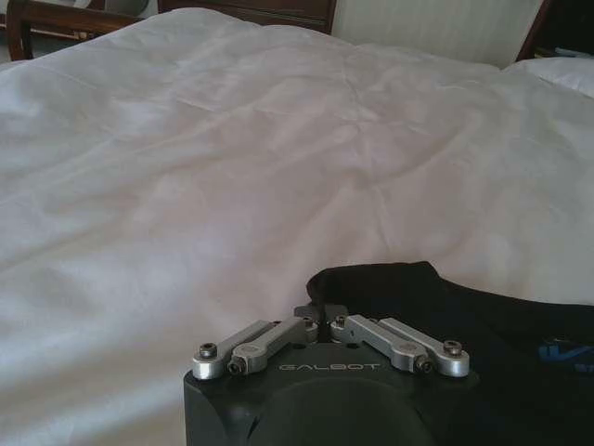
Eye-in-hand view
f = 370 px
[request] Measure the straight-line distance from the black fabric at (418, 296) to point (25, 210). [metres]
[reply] 0.292
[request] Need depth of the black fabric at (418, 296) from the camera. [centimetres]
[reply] 25.8
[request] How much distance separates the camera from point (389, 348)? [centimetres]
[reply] 14.4
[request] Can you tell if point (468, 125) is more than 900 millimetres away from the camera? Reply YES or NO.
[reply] NO
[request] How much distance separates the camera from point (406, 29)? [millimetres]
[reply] 2865
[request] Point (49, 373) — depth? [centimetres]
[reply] 18.1
